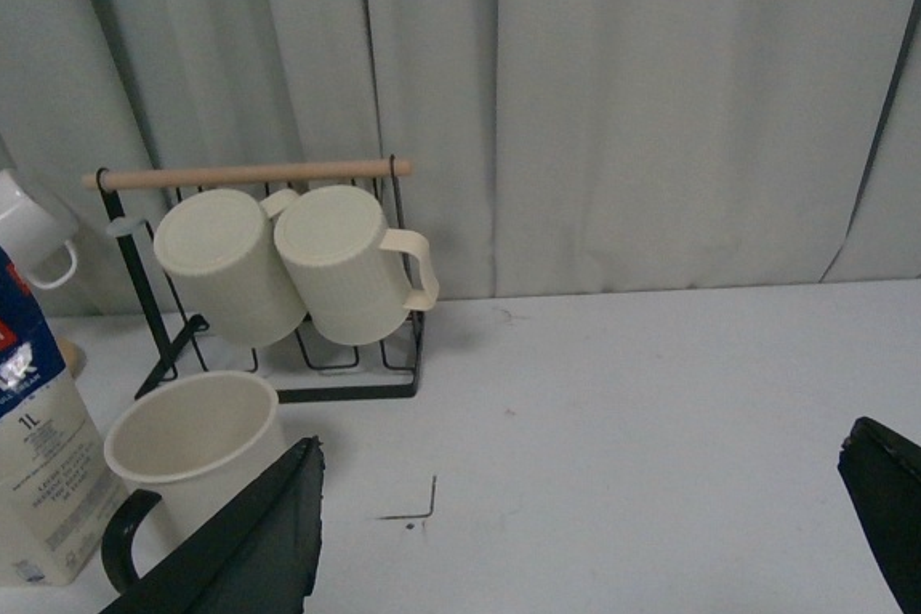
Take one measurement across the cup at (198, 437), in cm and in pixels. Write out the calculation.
Actual size ≈ 8.8 cm
Edge pixels: (139, 488), (265, 381)
Size in pixels = √((265 − 139)² + (488 − 381)²) = 165 px
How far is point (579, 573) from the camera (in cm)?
37.8
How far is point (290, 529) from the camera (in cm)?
8.6
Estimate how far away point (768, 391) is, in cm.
52.1
